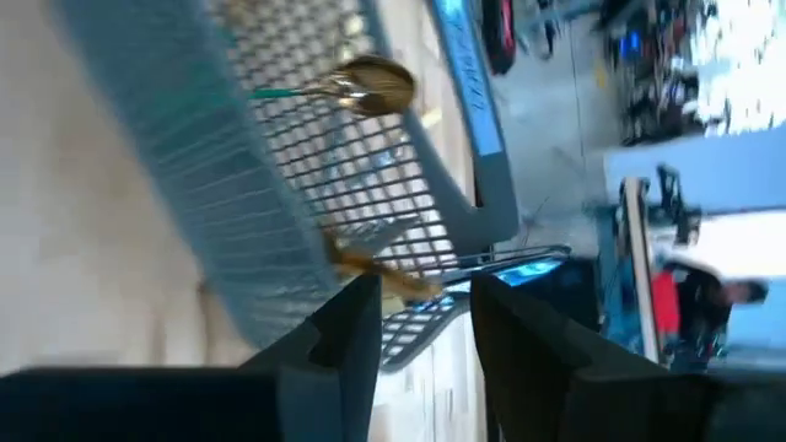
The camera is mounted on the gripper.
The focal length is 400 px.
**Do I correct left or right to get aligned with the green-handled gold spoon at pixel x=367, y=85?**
Left, judging by the image.

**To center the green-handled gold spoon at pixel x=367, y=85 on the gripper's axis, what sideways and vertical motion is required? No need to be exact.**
Move 1 in left and 2 in up.

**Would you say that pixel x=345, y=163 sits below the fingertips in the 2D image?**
No.

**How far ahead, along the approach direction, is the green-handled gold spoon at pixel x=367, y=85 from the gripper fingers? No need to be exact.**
Around 6 in forward.

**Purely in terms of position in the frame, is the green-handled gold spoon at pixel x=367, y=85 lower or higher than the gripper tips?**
The green-handled gold spoon at pixel x=367, y=85 is higher in the frame.

